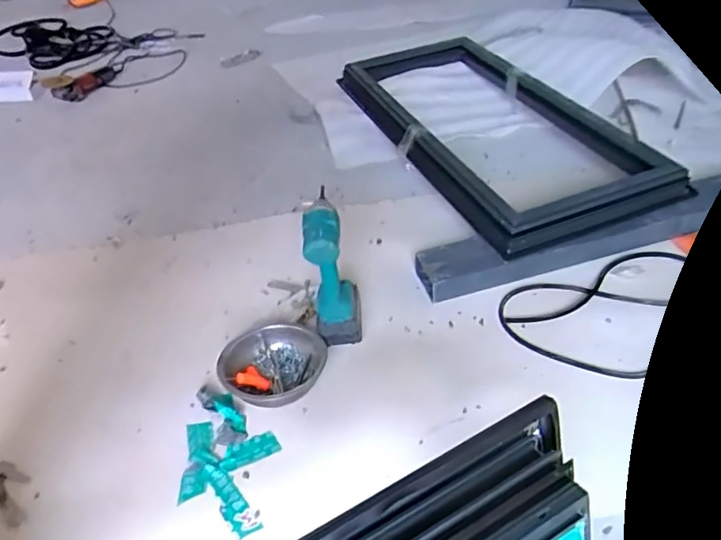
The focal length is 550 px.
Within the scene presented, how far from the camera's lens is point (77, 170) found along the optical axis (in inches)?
67.76

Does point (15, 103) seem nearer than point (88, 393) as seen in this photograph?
No

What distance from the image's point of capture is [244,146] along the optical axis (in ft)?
5.756

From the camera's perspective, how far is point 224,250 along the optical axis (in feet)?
4.223

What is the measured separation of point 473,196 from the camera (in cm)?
118.4

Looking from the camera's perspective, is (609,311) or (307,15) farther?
(307,15)

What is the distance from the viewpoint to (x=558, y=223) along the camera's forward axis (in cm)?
109.0

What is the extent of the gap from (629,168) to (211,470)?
1.108 meters

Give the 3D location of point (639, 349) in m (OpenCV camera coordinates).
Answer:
(0.477, 0.136, 0.946)

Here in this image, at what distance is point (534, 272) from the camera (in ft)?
3.635

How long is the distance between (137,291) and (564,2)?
2.301 metres

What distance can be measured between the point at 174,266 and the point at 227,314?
0.742 ft

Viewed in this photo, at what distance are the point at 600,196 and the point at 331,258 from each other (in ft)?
1.935

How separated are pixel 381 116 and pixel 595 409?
0.947m

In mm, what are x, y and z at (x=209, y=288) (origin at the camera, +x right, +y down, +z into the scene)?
(-327, 40, 1202)

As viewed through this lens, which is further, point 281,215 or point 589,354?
point 281,215

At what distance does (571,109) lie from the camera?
1.412 metres

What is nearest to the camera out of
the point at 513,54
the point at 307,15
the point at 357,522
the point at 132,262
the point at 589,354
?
the point at 357,522

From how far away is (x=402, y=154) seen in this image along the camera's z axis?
1.429 m

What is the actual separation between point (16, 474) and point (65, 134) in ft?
4.412

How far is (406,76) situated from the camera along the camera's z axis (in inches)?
67.90

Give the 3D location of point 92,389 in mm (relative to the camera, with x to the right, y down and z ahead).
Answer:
(-491, 219, 1011)

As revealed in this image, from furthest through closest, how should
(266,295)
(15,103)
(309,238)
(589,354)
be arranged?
1. (15,103)
2. (266,295)
3. (589,354)
4. (309,238)
